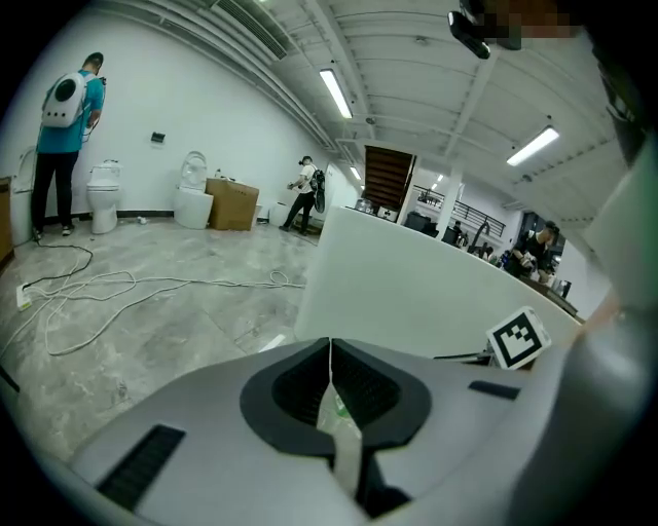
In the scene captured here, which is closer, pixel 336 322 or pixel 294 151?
pixel 336 322

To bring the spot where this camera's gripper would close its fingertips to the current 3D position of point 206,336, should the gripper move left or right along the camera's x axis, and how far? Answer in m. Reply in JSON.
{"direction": "left", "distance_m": 0.481}

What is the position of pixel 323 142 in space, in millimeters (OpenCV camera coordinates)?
(-158, -3529, 3865)

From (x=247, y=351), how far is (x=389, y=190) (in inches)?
211.64

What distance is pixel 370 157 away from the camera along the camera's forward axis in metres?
3.95

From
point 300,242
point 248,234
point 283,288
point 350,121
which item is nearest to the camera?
point 283,288

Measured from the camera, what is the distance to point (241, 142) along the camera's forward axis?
83.17 inches

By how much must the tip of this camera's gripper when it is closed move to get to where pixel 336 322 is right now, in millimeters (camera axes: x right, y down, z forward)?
(21, 165, 438)

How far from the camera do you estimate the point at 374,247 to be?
1.498 ft

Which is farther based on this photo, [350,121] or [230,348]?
[350,121]

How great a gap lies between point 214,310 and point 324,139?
464.5 cm

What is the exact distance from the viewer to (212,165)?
189.5 centimetres

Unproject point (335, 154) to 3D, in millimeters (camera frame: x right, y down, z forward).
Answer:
(242, -3791, 4780)

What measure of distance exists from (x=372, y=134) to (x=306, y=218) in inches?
100.39

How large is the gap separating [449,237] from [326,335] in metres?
3.93

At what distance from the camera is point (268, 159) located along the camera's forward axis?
2.81 metres

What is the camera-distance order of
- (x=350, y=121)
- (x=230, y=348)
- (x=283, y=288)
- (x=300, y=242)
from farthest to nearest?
1. (x=350, y=121)
2. (x=300, y=242)
3. (x=283, y=288)
4. (x=230, y=348)

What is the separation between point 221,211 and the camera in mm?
1734

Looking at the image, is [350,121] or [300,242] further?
[350,121]

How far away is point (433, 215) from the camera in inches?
289.45

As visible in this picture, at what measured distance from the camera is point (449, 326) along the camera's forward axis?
0.40 metres

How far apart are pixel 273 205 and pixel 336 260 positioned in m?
3.43

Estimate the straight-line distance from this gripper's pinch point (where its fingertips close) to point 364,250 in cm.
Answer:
38.6

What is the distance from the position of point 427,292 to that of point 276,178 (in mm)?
3784

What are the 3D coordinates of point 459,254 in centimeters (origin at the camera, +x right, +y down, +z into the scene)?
(36.7, -2.4, 36.3)

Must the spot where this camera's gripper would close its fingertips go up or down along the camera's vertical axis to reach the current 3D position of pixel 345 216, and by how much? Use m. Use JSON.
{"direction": "up", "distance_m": 0.200}

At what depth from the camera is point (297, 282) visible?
118.5cm
